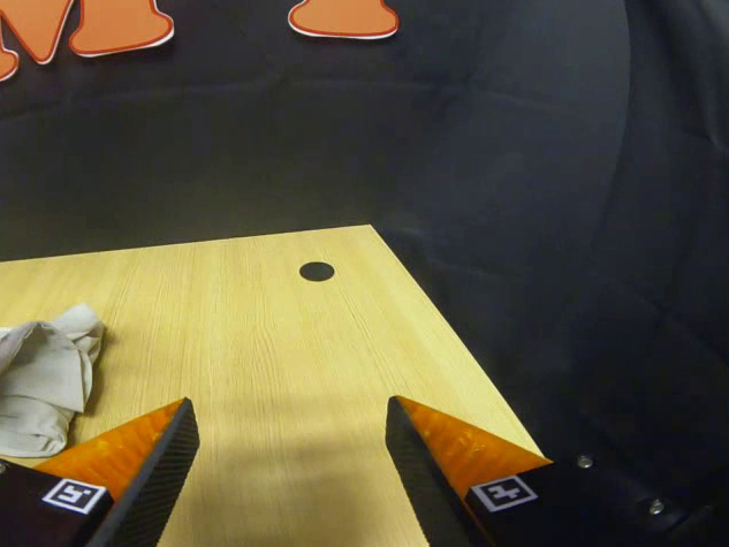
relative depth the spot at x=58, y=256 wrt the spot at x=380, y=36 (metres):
0.112
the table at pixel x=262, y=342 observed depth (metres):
0.430
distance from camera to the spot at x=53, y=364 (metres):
0.282
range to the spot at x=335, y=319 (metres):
0.478
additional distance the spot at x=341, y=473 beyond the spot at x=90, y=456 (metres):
0.204
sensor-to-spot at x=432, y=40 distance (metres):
0.453
